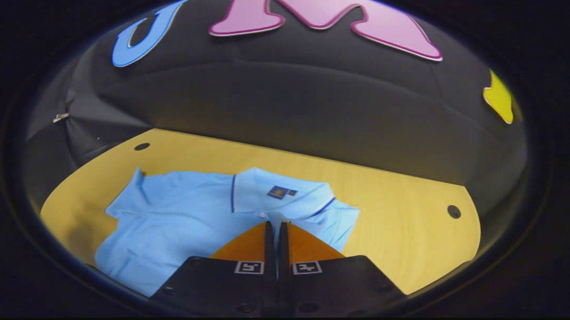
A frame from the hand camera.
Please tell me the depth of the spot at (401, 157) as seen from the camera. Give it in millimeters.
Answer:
Relative to the camera, the spot at (401, 157) sits at a depth of 301 mm.
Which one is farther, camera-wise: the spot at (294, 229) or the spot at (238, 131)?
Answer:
Checking the spot at (294, 229) against the spot at (238, 131), the farther from the camera turns out to be the spot at (238, 131).
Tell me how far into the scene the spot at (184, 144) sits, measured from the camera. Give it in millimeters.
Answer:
The depth of the spot at (184, 144) is 382 mm.
